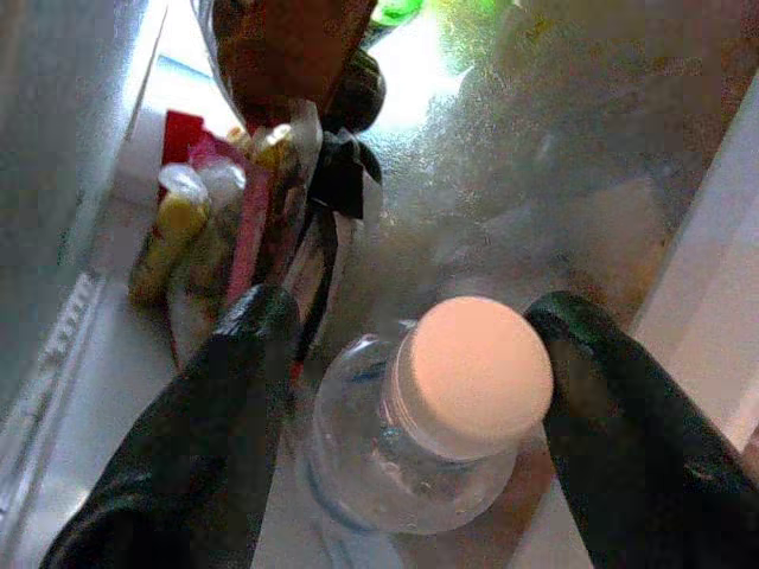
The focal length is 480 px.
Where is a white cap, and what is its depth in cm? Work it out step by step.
Location: (470, 385)
Edge pixels: (415, 438), (525, 322)
Size in pixels = √((525 − 415)² + (438 − 322)²) = 160 px
Real size ≈ 2.9 cm
Distance from the camera = focal length × real size ÷ size in pixels = 480 × 2.9 ÷ 160 = 8.7 cm
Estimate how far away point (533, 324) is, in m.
0.095
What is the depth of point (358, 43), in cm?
26.0
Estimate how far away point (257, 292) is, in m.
0.096
